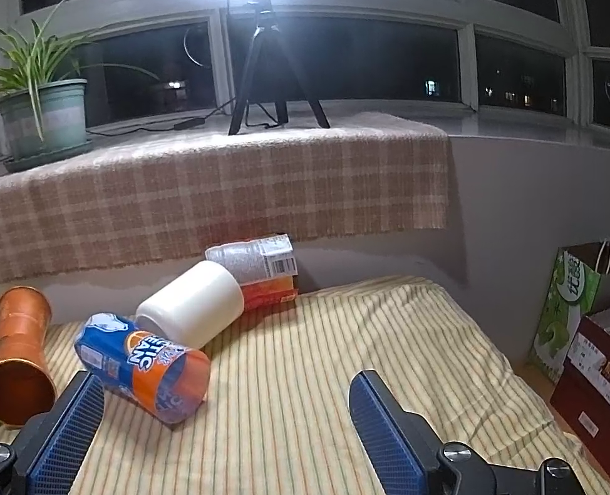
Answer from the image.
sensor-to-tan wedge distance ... Not in view
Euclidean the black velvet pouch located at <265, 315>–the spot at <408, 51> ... Not in this picture
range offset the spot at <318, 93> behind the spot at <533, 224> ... 59.2 cm
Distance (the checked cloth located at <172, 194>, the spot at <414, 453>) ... 39.4 cm
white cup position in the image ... <190, 301>
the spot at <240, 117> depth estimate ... 46.5 cm
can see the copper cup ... Yes
